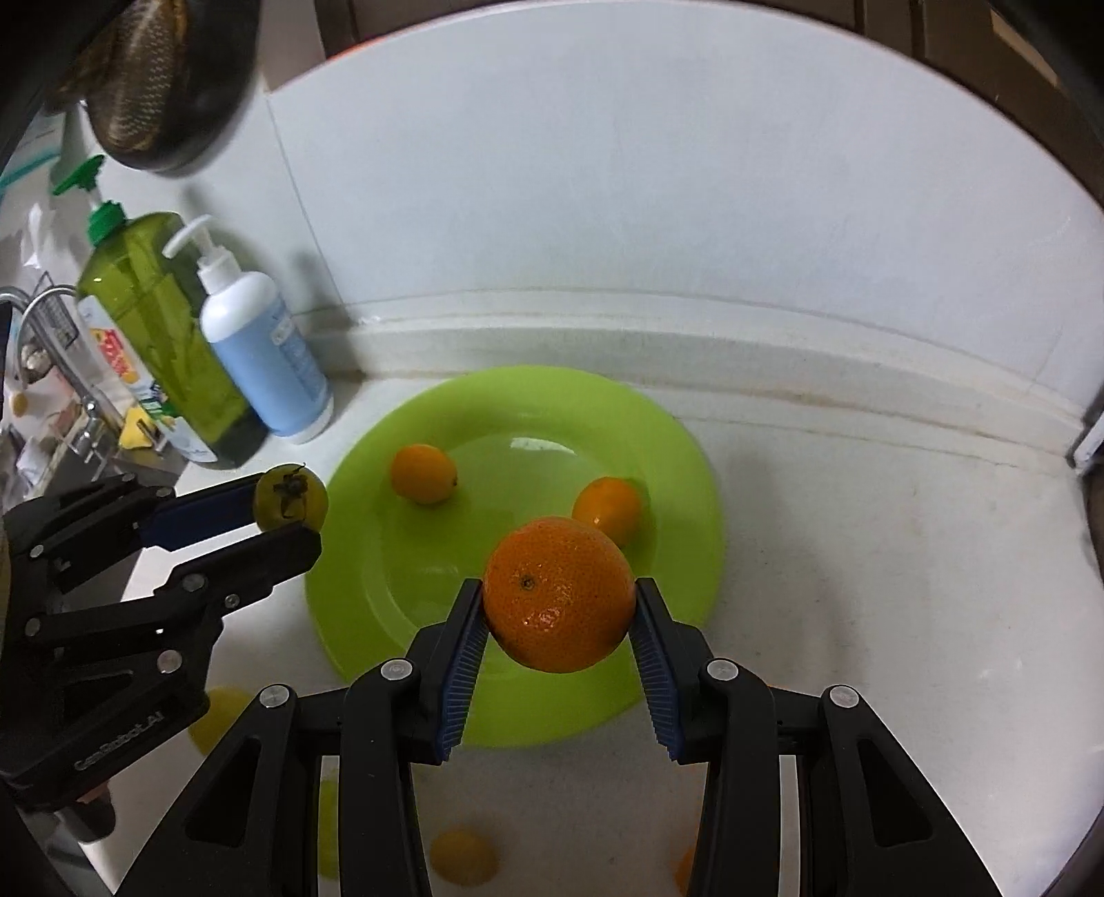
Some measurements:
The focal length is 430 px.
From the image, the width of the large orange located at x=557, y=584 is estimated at 0.039 m.
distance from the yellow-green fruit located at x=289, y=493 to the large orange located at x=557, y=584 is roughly 0.095 m
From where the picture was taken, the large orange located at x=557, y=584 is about 0.099 m away.
